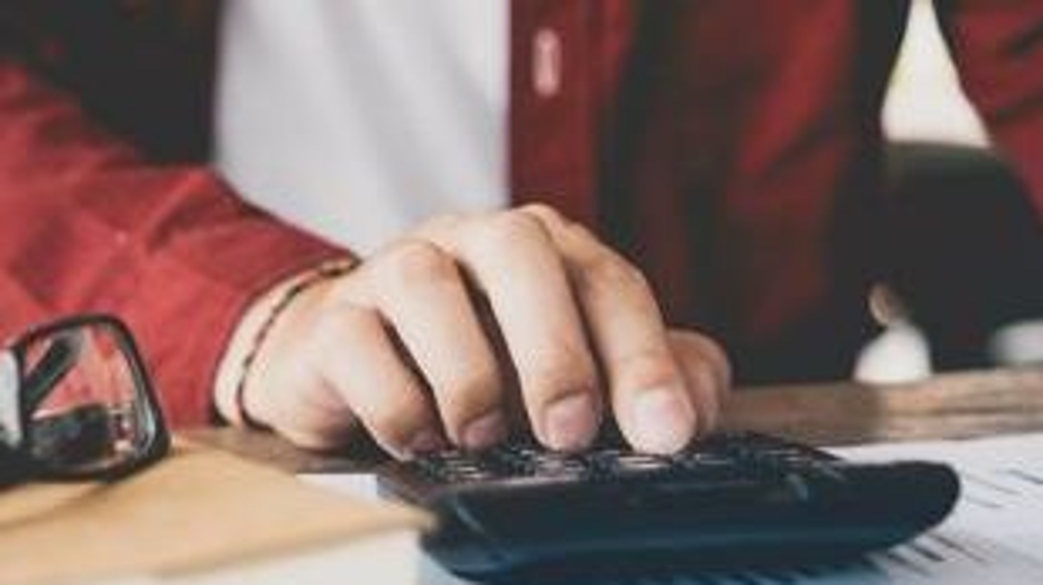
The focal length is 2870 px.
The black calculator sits 675 mm from the camera.
